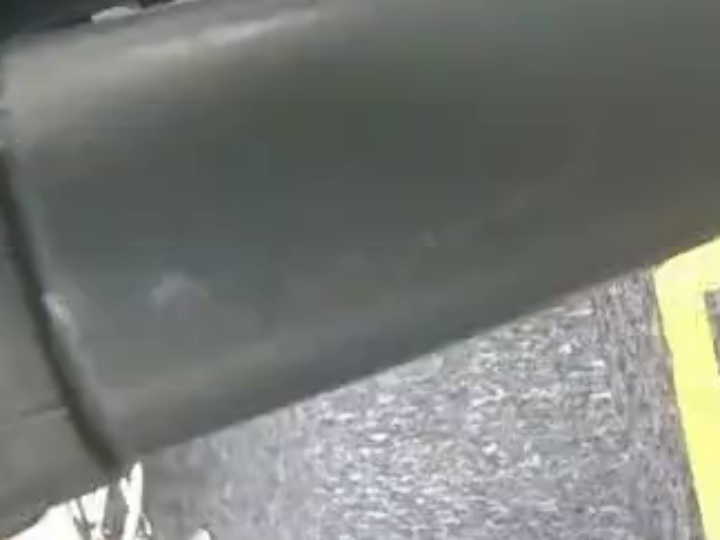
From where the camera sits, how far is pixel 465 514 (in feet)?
3.17

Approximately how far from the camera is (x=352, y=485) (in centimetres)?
112.1

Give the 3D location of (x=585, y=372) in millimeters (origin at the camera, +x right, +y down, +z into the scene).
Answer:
(196, 89, 817)

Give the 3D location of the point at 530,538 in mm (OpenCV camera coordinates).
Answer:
(159, 248, 891)

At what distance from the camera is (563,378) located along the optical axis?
83.9cm

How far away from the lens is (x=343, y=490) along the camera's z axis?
3.735 ft

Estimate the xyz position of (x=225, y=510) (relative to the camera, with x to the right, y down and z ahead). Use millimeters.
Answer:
(-171, 320, 1374)

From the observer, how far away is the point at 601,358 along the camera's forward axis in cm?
80.1

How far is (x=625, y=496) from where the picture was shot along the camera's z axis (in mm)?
792

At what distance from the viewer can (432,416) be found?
0.99m

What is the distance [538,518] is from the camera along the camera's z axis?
0.88 metres

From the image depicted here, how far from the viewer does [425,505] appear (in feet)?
3.33

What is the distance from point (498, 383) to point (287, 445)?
1.317 feet
